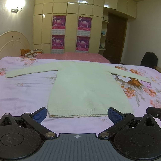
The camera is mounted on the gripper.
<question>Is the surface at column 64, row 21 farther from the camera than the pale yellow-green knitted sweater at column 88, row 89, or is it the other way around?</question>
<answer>the surface at column 64, row 21</answer>
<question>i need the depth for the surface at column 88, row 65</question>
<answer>70.4 cm</answer>
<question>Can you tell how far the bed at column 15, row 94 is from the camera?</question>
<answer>34.8 cm</answer>
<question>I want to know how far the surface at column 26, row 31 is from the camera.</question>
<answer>172.9 cm</answer>
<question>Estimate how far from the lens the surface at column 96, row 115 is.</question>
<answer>30.8 cm</answer>
